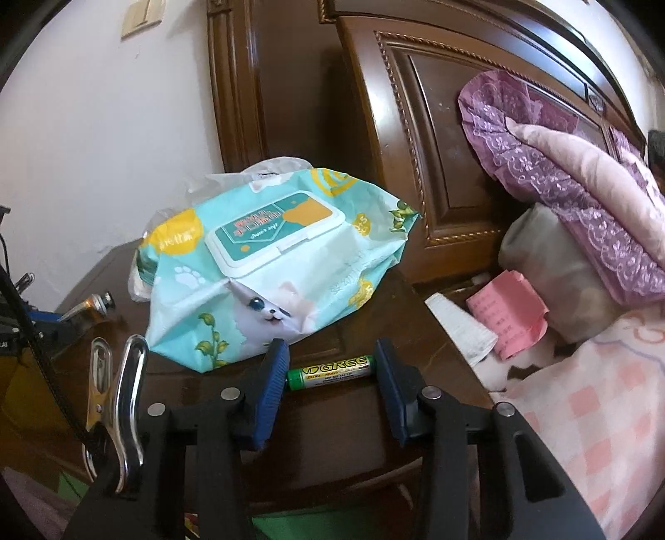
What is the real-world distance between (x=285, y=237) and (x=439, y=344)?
0.114m

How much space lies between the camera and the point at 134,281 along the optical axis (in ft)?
0.657

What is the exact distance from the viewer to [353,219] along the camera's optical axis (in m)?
0.181

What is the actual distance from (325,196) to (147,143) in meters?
0.370

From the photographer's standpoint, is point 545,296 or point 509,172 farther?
point 509,172

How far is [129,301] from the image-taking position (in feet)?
0.646

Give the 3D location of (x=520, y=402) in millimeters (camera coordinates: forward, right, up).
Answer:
(103, 106, -70)

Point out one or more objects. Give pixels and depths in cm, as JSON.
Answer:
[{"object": "teal wipes pack", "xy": [266, 258], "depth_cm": 14.6}, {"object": "green battery", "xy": [331, 371], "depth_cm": 11.2}]

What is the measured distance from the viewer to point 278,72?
0.926 feet

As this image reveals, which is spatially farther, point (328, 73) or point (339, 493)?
point (328, 73)

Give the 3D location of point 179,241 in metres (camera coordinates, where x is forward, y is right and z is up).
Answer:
(0.160, -0.109, 0.026)

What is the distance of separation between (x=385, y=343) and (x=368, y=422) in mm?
37

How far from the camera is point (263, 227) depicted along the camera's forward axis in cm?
16.9

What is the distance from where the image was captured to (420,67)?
21.5 centimetres

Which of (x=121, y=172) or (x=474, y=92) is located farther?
(x=121, y=172)

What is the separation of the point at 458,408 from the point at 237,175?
251 mm

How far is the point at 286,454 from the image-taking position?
0.292ft

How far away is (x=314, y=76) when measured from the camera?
29.5 centimetres
